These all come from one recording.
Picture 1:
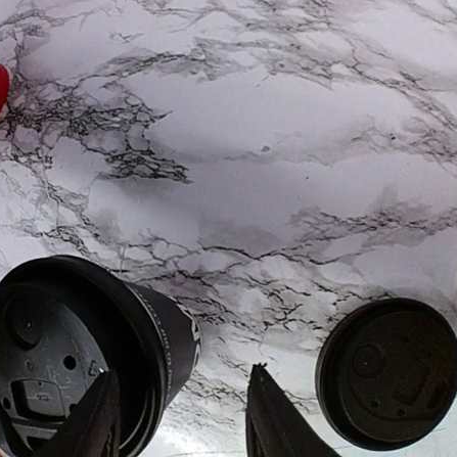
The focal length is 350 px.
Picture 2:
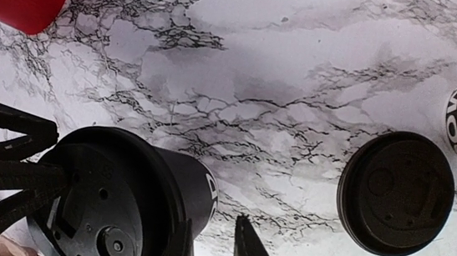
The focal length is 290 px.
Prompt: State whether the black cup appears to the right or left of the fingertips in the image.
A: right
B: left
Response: B

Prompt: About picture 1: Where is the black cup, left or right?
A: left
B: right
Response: A

